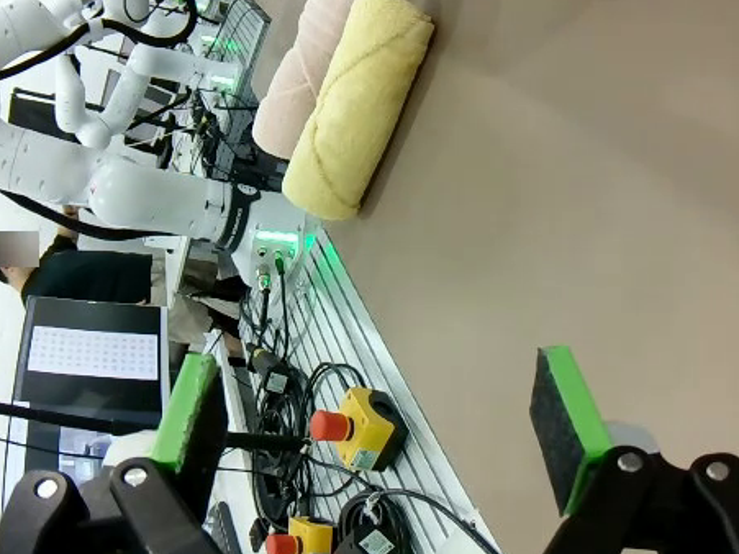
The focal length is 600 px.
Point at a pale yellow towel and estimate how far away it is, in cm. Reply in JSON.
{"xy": [358, 97], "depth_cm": 52.0}
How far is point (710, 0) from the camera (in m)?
0.271
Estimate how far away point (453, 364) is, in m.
0.403
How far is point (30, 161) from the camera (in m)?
0.845
